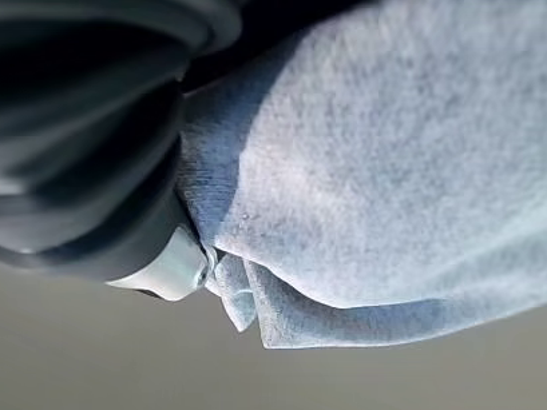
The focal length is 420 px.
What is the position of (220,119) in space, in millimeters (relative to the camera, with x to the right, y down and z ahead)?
(-11, -17, 87)

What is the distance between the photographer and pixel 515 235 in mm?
123

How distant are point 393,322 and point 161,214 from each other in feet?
0.28

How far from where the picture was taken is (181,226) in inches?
3.39

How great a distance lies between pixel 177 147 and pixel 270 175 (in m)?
0.02

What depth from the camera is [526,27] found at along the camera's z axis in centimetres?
7.8

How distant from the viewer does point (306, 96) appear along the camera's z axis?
8.5cm

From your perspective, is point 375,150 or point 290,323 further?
point 290,323

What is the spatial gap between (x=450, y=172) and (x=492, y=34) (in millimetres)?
31

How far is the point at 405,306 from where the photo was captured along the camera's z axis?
12.4 cm

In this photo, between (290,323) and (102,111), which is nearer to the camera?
(102,111)

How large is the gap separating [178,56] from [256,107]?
0.03 meters

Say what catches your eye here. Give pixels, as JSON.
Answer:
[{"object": "cloth", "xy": [468, 146]}]

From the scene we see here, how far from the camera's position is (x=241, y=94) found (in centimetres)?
8.6

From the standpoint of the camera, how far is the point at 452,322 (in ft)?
0.46

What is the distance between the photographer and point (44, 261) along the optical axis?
67mm

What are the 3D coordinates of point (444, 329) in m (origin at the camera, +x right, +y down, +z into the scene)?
(0.058, 0.042, 0.142)

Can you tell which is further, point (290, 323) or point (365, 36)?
point (290, 323)
